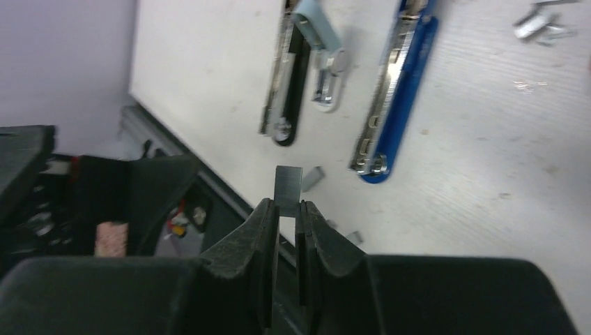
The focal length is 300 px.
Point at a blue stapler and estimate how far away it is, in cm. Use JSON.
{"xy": [413, 29], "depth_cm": 23.6}
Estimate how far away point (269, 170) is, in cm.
39.9
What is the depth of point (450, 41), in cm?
24.3
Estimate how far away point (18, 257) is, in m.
0.18
